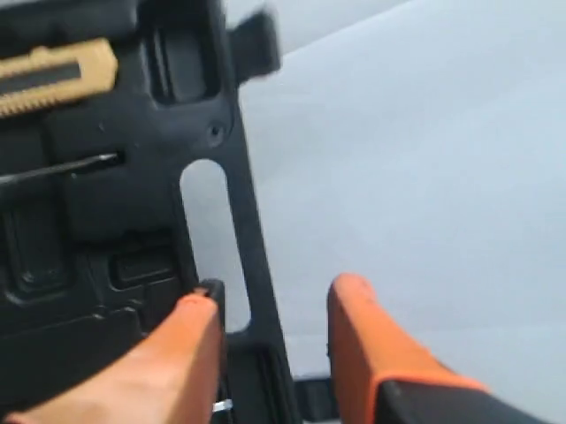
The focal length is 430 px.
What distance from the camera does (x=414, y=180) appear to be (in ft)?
0.96

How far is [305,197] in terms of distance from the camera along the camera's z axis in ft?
1.10

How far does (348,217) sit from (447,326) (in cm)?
10.7

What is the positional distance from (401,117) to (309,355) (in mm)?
235

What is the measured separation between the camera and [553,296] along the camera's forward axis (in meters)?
0.28

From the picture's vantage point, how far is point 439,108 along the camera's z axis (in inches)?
10.63

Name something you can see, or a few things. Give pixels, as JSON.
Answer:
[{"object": "handle bar", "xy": [256, 264]}]

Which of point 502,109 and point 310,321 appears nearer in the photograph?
point 502,109

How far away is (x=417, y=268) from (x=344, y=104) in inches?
5.08

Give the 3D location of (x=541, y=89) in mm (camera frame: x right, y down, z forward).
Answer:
(144, -58, 244)

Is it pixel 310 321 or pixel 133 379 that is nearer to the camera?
pixel 133 379

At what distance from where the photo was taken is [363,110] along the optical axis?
0.957ft

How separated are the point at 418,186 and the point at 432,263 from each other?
0.191 ft

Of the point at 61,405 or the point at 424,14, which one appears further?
the point at 424,14

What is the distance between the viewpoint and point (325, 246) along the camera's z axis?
34.5cm

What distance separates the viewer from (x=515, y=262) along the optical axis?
28.4 cm

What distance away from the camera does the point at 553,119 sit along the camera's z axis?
24.6 centimetres

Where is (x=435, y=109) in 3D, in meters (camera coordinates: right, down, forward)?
(0.095, -0.052, 0.271)
